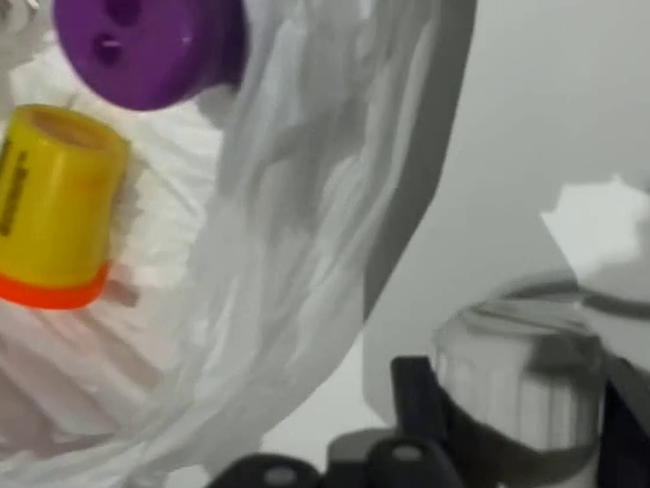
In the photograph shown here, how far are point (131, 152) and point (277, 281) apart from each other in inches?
3.43

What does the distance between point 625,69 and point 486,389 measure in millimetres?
120

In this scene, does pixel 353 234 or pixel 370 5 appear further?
pixel 353 234

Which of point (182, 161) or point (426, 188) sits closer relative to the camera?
point (426, 188)

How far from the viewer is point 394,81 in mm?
229

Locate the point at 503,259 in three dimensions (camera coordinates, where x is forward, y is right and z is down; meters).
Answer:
(0.263, 0.055, 0.005)

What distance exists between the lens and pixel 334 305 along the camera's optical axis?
27.0 centimetres

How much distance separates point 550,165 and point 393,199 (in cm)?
5.0

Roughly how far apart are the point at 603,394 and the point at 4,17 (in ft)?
0.726

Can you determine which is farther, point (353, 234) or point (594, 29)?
point (353, 234)

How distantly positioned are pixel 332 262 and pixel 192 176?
66 millimetres

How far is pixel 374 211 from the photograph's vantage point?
0.249 m

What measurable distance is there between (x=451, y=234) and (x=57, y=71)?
14.8cm

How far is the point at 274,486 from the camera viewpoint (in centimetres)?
11.5

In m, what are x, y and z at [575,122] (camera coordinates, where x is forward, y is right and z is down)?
(0.241, 0.070, -0.034)

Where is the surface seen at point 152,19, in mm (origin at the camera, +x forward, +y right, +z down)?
(218, -42, -55)

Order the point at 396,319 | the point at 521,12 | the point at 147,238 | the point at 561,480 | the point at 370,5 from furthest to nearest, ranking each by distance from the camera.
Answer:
the point at 147,238, the point at 396,319, the point at 521,12, the point at 370,5, the point at 561,480

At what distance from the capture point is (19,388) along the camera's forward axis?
1.022 ft

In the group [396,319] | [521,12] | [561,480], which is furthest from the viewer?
[396,319]

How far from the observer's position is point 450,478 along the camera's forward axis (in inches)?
4.66

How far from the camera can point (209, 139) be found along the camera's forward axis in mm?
289

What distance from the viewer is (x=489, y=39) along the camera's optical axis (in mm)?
243

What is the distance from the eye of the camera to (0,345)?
324mm
